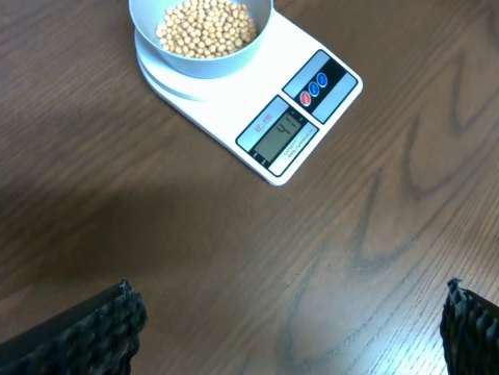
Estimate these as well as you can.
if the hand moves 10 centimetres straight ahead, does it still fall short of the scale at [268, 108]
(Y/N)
Y
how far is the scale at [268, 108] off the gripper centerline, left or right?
left 2.7 centimetres
